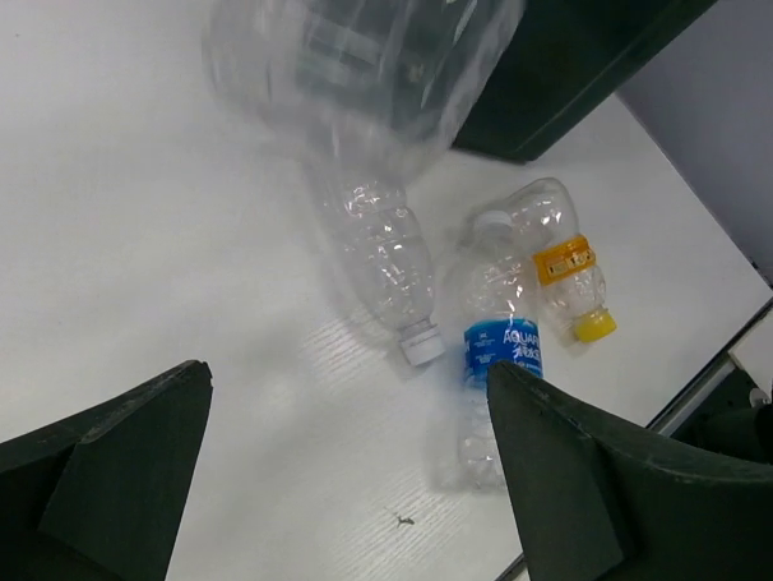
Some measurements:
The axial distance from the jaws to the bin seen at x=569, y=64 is 31 centimetres.
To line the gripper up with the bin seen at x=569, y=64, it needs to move 16 centimetres right.
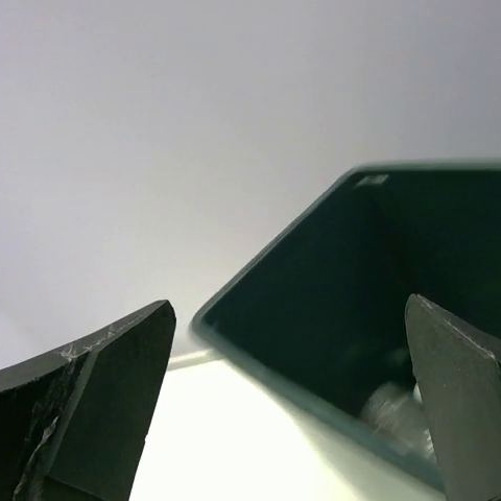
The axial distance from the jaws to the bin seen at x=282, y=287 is 15 centimetres.
